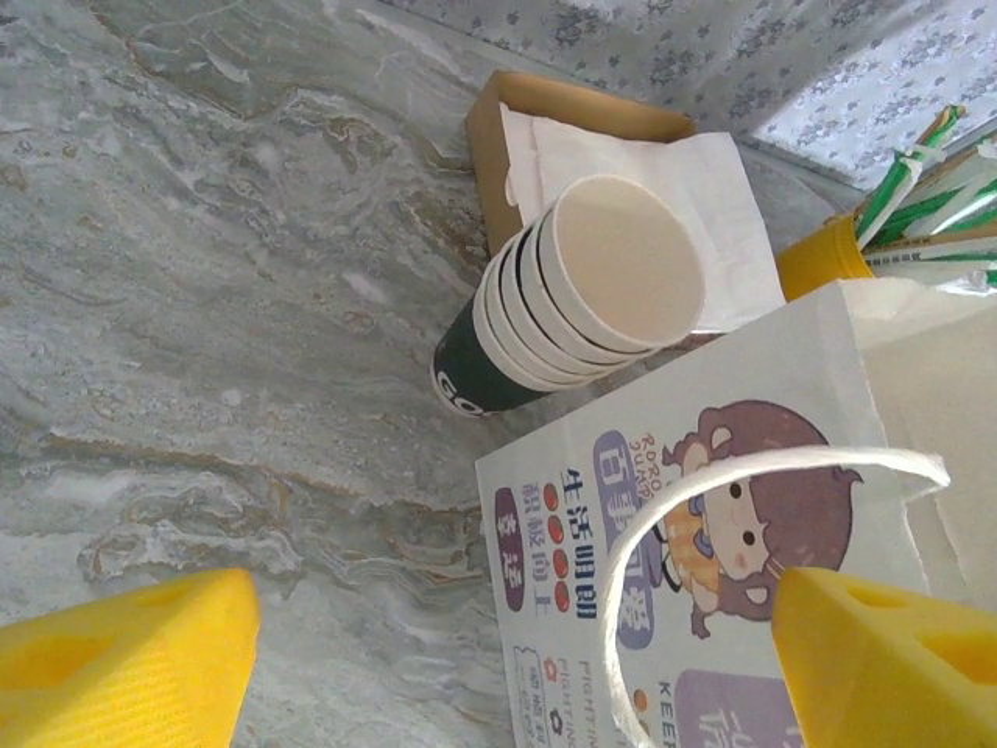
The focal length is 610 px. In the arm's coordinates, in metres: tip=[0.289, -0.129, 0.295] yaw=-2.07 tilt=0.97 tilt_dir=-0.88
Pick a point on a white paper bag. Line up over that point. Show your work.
White paper bag: pixel (891, 338)
Going straight down, the gripper lands at: (259, 637)
Offset right in the picture: about 0.193 m
Offset up in the picture: about 0.110 m
Picture right, in the arm's axes = (cos(yaw), sin(yaw)) = (cos(-2.07), sin(-2.07)) = (-0.479, -0.878)
Picture up, in the arm's axes = (-sin(yaw), cos(yaw)) = (0.878, -0.479)
Move = offset right * picture right + offset up * picture up = 0.193 * (-0.479, -0.878) + 0.110 * (0.878, -0.479) = (0.004, -0.222) m
Goal = tip + move = (0.289, -0.129) + (0.004, -0.222) = (0.293, -0.351) m
Distance to move = sqrt(0.004^2 + (-0.222)^2) = 0.222 m
Lined up to begin with (within 0.02 m)? 0.222 >= 0.02, so no
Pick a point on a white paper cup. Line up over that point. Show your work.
White paper cup: pixel (620, 268)
Going straight down, the gripper lands at: (259, 637)
Offset right in the picture: about 0.135 m
Offset up in the picture: about 0.182 m
Picture right, in the arm's axes = (cos(yaw), sin(yaw)) = (cos(-2.07), sin(-2.07)) = (-0.479, -0.878)
Picture up, in the arm's axes = (-sin(yaw), cos(yaw)) = (0.878, -0.479)
Move = offset right * picture right + offset up * picture up = 0.135 * (-0.479, -0.878) + 0.182 * (0.878, -0.479) = (0.095, -0.206) m
Goal = tip + move = (0.289, -0.129) + (0.095, -0.206) = (0.384, -0.335) m
Distance to move = sqrt(0.095^2 + (-0.206)^2) = 0.227 m
Lined up to begin with (within 0.02 m)? 0.227 >= 0.02, so no
